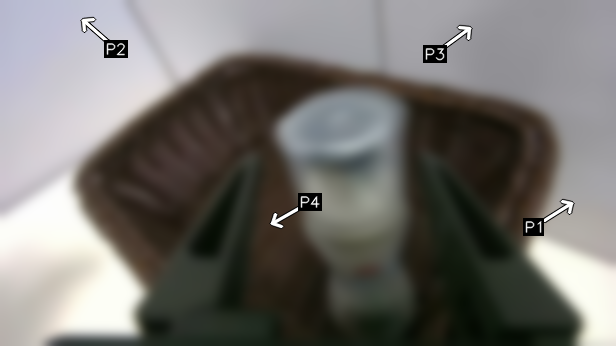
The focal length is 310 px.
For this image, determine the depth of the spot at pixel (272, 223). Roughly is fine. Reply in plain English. Depth: 28 cm.
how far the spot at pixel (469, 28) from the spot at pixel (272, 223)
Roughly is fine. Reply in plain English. ~21 cm
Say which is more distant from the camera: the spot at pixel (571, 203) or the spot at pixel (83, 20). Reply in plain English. Farther: the spot at pixel (83, 20)
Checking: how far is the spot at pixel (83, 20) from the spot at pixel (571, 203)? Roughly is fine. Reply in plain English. approx 55 cm
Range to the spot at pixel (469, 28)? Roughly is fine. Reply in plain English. It's roughly 17 cm from the lens.
